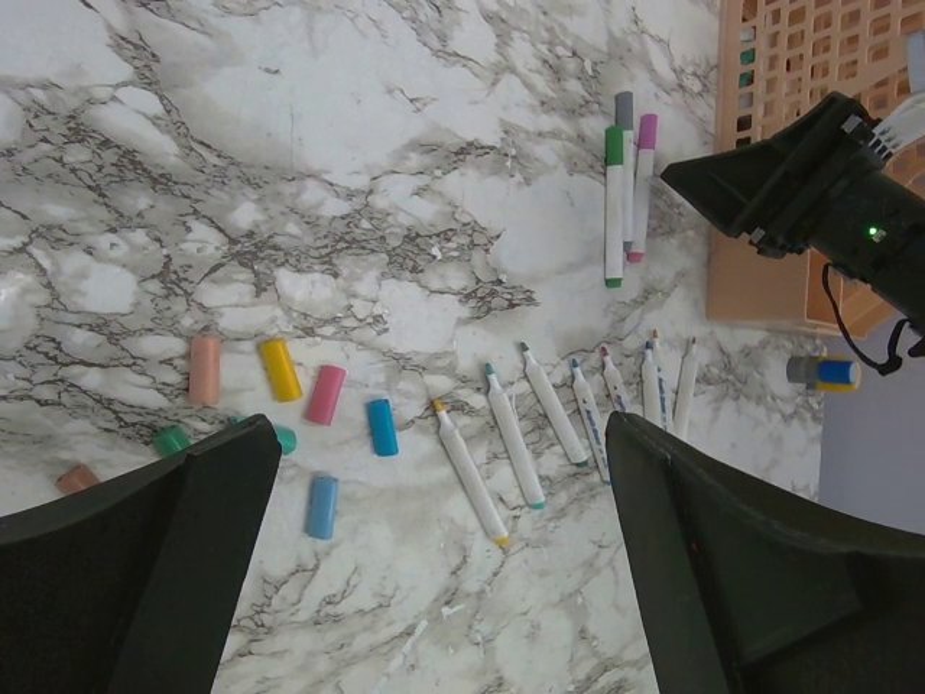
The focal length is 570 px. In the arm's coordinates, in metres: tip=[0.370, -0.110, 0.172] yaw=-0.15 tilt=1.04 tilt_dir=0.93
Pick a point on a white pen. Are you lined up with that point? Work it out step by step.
White pen: pixel (522, 461)
Spot straight below the gripper: (244, 392)
Offset right in the picture ≈ 0.180 m
Offset up in the picture ≈ -0.055 m
Picture right, in the arm's axes = (cos(yaw), sin(yaw)) = (cos(-0.15), sin(-0.15)) = (0.989, -0.149)
Picture up, in the arm's axes = (-sin(yaw), cos(yaw)) = (0.149, 0.989)
Move = offset right × picture right + offset up × picture up = 0.180 × (0.989, -0.149) + (-0.055) × (0.149, 0.989) = (0.170, -0.081) m
Goal = tip + move = (0.370, -0.110) + (0.170, -0.081) = (0.540, -0.191) m
Distance to move = √(0.170² + (-0.081)²) = 0.188 m
Lined up (within 0.02 m)? 0.188 ≥ 0.02, so no
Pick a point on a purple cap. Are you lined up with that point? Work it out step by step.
Purple cap: pixel (651, 122)
Spot straight below the gripper: (244, 392)
Offset right in the picture ≈ 0.318 m
Offset up in the picture ≈ 0.205 m
Picture right, in the arm's axes = (cos(yaw), sin(yaw)) = (cos(-0.15), sin(-0.15)) = (0.989, -0.149)
Picture up, in the arm's axes = (-sin(yaw), cos(yaw)) = (0.149, 0.989)
Move = offset right × picture right + offset up × picture up = 0.318 × (0.989, -0.149) + 0.205 × (0.149, 0.989) = (0.345, 0.155) m
Goal = tip + move = (0.370, -0.110) + (0.345, 0.155) = (0.715, 0.045) m
Distance to move = √(0.345² + 0.155²) = 0.378 m
Lined up (within 0.02 m)? 0.378 ≥ 0.02, so no
